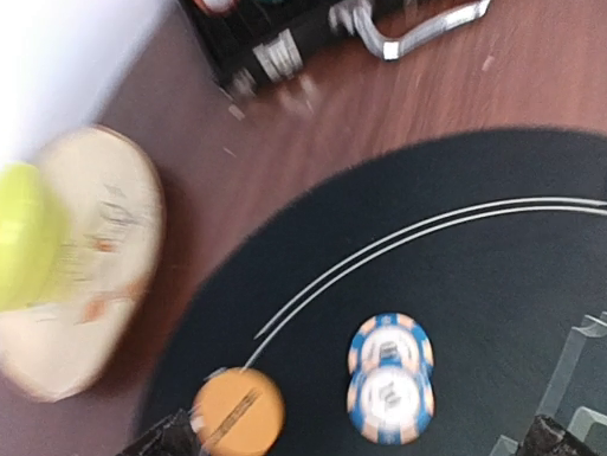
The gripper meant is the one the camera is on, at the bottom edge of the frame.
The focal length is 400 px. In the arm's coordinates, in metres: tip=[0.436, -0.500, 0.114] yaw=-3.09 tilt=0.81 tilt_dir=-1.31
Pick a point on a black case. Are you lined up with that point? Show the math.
Black case: pixel (231, 42)
Going straight down, the gripper lands at: (398, 415)
Error right in the image ≈ -0.115 m
Error up in the image ≈ 0.253 m
Image right, in the arm's axes = (cos(yaw), sin(yaw)) = (cos(-3.09), sin(-3.09)) = (-0.999, -0.052)
Image up, in the arm's axes = (-sin(yaw), cos(yaw)) = (0.052, -0.999)
Move = error right × image right + error up × image up = -0.115 × (-0.999, -0.052) + 0.253 × (0.052, -0.999) = (0.128, -0.247) m
Goal = tip + move = (0.436, -0.500) + (0.128, -0.247) = (0.564, -0.747) m
Distance to move = √(0.128² + (-0.247)²) = 0.278 m
Lined up (within 0.02 m)? 0.278 ≥ 0.02, so no
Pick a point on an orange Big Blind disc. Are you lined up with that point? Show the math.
Orange Big Blind disc: pixel (239, 410)
Going straight down, the gripper lands at: (398, 415)
Error right in the image ≈ -0.084 m
Error up in the image ≈ -0.002 m
Image right, in the arm's axes = (cos(yaw), sin(yaw)) = (cos(-3.09), sin(-3.09)) = (-0.999, -0.052)
Image up, in the arm's axes = (-sin(yaw), cos(yaw)) = (0.052, -0.999)
Move = error right × image right + error up × image up = -0.084 × (-0.999, -0.052) + (-0.002) × (0.052, -0.999) = (0.084, 0.006) m
Goal = tip + move = (0.436, -0.500) + (0.084, 0.006) = (0.520, -0.494) m
Distance to move = √(0.084² + 0.006²) = 0.084 m
Lined up (within 0.02 m)? 0.084 ≥ 0.02, so no
